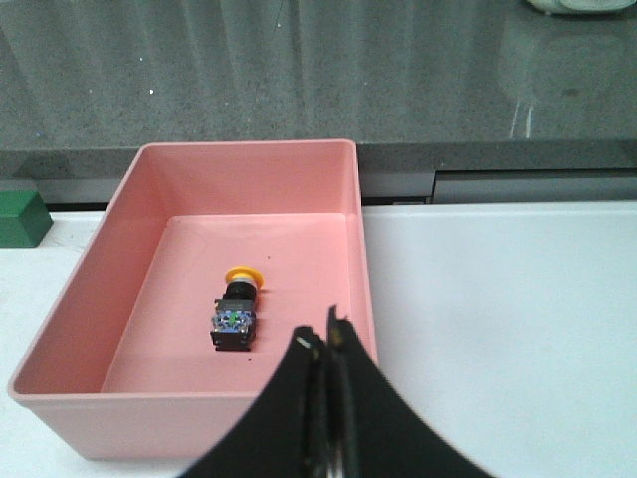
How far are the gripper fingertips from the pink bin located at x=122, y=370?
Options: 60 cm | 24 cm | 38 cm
38 cm
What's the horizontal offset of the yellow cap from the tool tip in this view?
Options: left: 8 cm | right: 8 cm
left: 8 cm
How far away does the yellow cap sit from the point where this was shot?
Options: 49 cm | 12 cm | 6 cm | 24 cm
49 cm
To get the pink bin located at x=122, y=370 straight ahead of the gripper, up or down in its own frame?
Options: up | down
down
